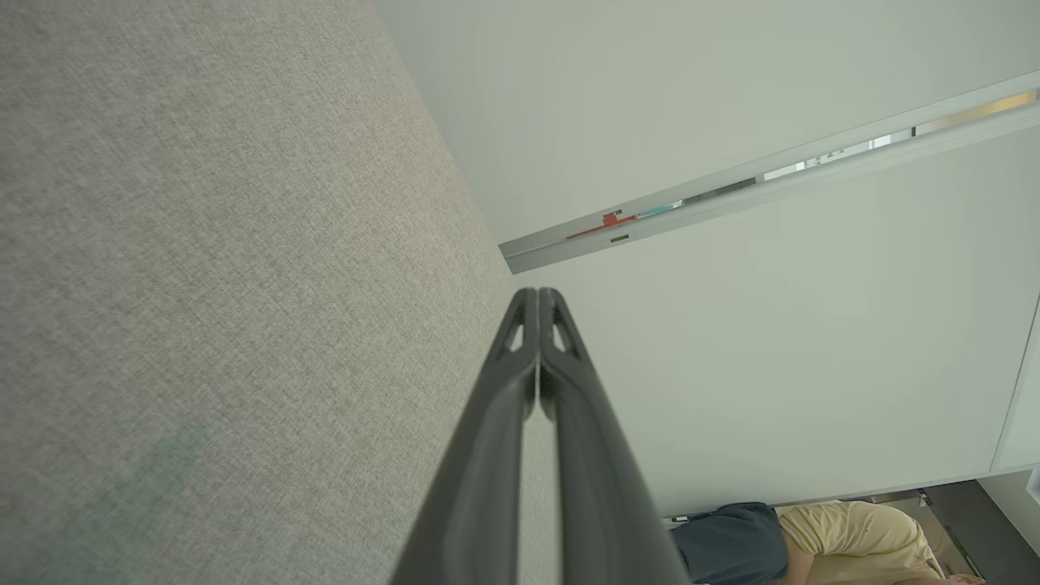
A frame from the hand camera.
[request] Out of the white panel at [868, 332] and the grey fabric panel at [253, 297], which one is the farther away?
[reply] white panel
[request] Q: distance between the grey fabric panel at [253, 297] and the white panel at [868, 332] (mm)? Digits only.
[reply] 1057
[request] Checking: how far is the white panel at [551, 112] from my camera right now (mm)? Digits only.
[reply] 660
